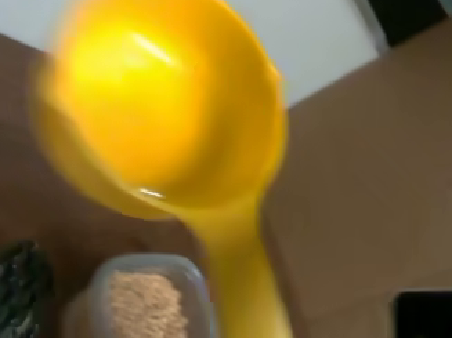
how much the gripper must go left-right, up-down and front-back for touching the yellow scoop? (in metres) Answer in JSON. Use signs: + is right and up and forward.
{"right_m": -0.026, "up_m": 0.017, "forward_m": 0.041}

